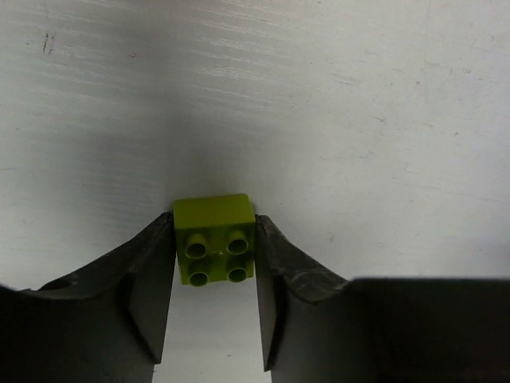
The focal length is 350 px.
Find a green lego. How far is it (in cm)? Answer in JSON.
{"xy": [213, 228], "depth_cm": 13.2}
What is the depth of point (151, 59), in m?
0.115
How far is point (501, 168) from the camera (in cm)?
16.5
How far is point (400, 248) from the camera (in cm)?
18.4
